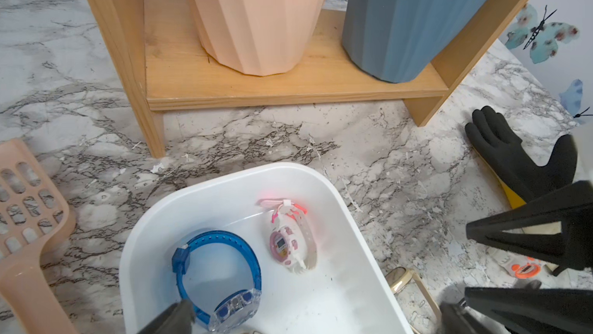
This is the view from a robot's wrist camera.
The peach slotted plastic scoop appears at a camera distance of 211 millimetres.
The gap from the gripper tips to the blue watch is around 118 millimetres.
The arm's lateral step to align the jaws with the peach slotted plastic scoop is 250 millimetres left.
